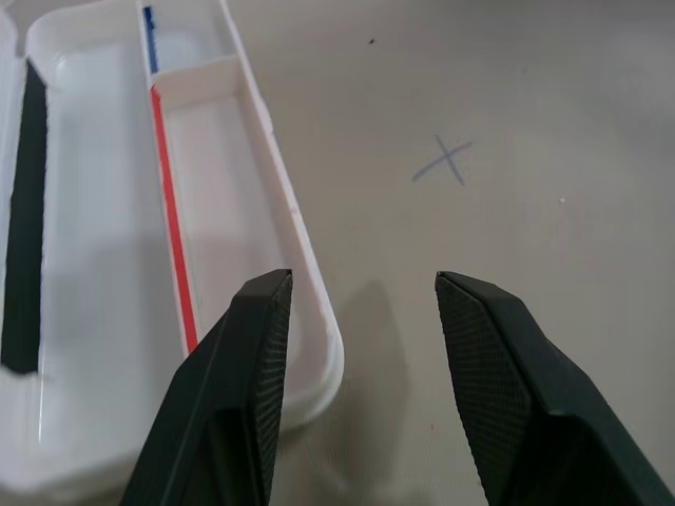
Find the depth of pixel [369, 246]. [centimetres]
13.9 cm

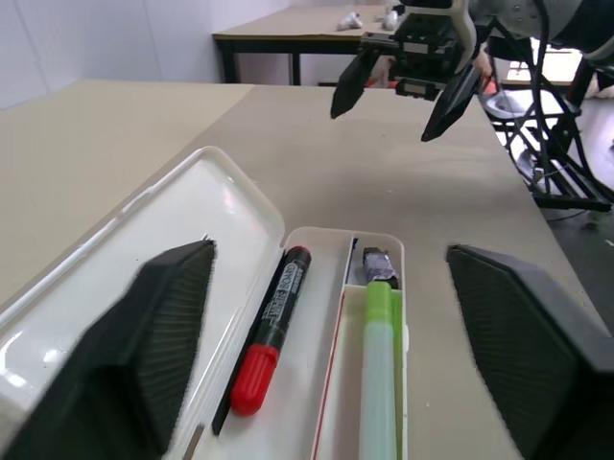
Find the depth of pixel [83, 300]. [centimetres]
15.9 cm

